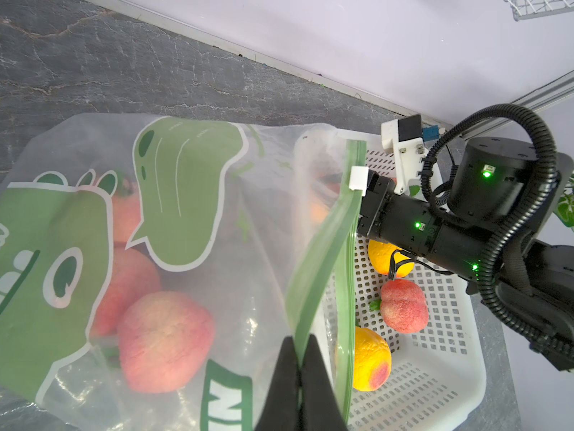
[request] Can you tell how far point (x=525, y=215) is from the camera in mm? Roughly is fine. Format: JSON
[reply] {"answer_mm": 161}
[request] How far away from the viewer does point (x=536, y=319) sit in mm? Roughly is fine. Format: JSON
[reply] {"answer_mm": 167}
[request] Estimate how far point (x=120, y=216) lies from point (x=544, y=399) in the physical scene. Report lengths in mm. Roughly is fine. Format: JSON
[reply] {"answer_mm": 831}
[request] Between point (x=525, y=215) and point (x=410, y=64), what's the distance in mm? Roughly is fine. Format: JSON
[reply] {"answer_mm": 416}
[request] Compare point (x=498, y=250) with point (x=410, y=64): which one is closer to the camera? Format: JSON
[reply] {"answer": "point (x=498, y=250)"}
